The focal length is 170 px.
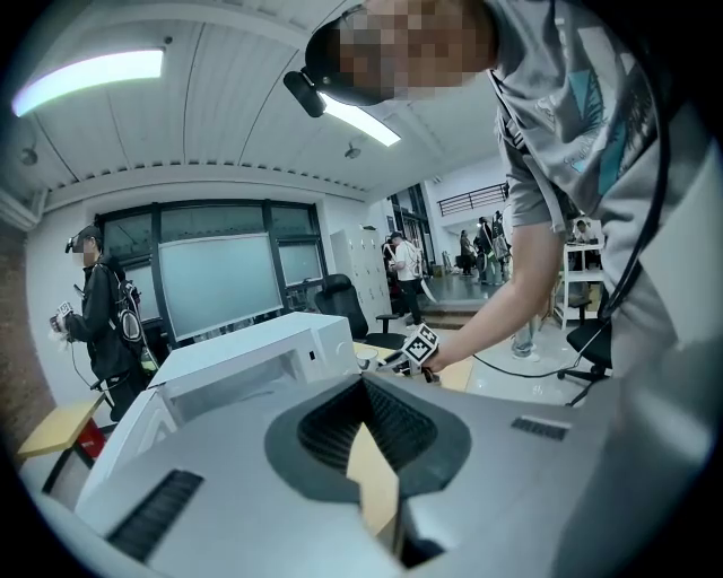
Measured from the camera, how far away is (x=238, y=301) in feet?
7.292

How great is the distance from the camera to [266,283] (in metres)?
2.541

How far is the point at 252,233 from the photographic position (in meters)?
2.387

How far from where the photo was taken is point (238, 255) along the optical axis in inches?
87.76

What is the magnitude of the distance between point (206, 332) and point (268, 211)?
212.4 cm

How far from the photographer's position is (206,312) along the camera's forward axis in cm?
187.6

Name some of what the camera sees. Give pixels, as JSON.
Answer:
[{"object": "microwave", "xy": [242, 361]}]

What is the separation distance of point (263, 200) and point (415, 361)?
3228mm

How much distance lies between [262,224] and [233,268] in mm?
884

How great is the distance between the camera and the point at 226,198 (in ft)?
6.852

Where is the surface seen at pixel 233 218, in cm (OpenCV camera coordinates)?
(-199.6, -108.7, 215.8)

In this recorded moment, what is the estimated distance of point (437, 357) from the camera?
1.414ft

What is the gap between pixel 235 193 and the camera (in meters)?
2.108

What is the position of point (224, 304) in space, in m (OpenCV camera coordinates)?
(-1.995, 0.231, 2.065)
